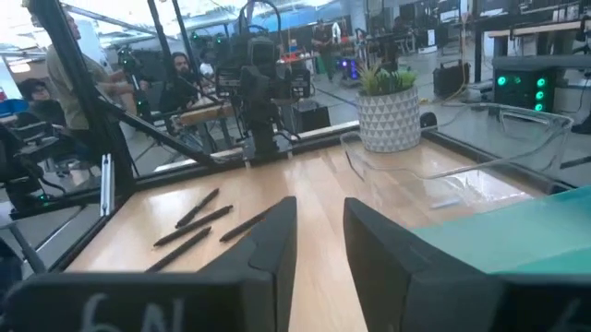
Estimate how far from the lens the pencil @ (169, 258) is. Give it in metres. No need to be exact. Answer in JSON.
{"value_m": 0.44}
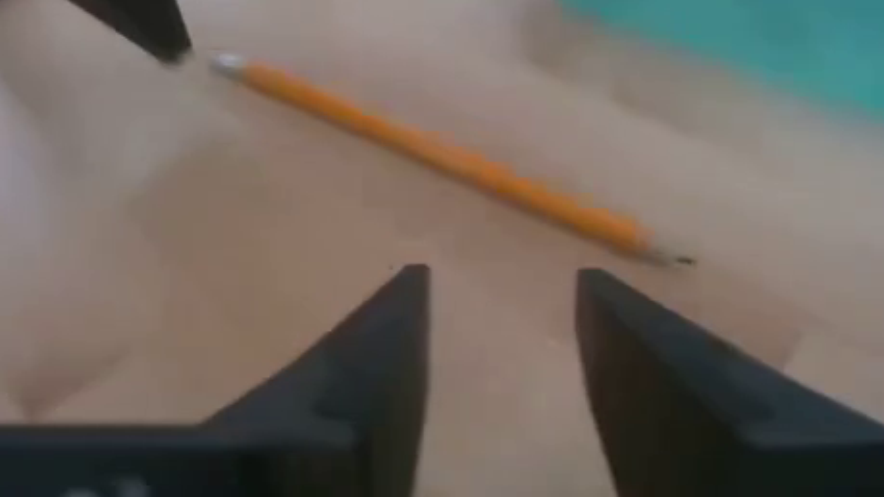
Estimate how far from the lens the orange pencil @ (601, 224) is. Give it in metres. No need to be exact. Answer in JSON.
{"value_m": 0.17}
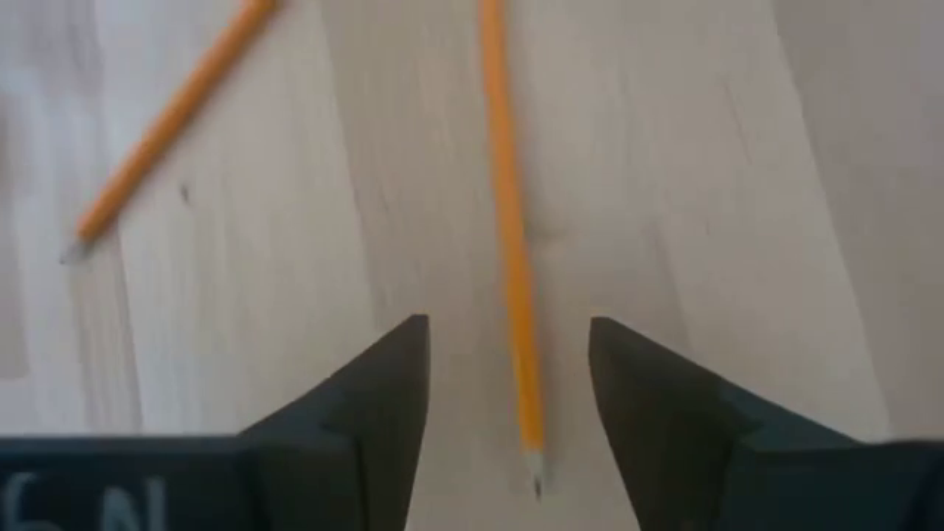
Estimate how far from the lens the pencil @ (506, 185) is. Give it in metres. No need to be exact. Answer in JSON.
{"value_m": 0.15}
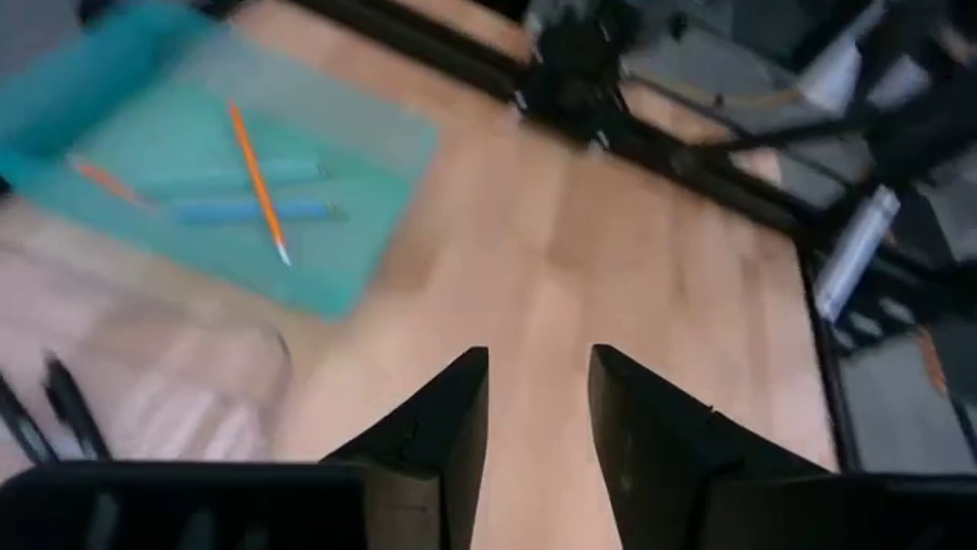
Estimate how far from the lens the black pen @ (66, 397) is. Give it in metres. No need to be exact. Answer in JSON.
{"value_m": 0.28}
